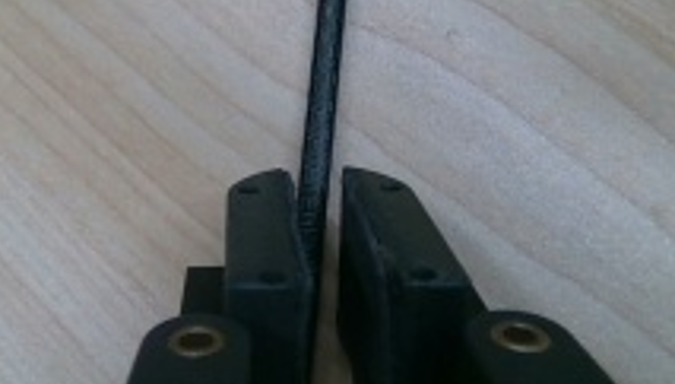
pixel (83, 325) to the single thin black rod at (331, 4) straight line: 7 centimeters
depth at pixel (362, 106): 12 centimeters
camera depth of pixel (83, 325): 11 centimeters
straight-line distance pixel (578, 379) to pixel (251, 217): 4 centimeters
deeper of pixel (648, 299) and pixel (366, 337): Pixel (648, 299)
